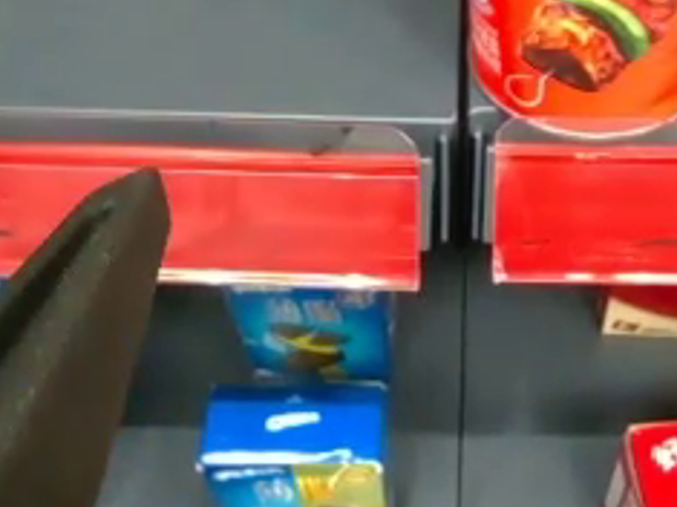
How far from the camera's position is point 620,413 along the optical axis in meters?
0.60

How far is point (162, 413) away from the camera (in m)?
0.64

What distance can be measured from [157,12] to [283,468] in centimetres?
28.2

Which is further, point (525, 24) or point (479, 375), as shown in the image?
point (479, 375)

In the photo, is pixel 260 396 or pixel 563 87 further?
pixel 260 396

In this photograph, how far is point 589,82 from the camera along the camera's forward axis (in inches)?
8.79

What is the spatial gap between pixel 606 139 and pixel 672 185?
22 millimetres

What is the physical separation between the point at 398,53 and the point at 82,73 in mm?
88

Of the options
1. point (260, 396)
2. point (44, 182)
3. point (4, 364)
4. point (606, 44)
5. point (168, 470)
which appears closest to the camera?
point (4, 364)

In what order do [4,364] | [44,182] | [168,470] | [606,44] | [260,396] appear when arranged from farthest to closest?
[168,470] > [260,396] > [44,182] > [606,44] > [4,364]

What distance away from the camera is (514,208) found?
248 millimetres

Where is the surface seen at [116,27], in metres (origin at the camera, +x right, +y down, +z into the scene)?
(-0.063, -0.066, 0.281)

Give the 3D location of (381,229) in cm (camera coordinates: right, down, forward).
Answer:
(1.3, -0.7, 25.9)

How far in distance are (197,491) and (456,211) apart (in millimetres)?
398

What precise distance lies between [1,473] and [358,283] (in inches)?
7.41

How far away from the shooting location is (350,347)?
59.3 centimetres

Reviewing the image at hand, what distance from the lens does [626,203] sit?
0.24 metres

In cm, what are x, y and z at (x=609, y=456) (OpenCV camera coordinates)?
(17.5, 13.1, 59.1)

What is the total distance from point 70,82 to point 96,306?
7.18 inches

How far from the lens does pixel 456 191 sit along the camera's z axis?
0.26 metres

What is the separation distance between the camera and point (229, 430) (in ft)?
1.66

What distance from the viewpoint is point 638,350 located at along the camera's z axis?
62.9cm

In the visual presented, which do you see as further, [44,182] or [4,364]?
[44,182]
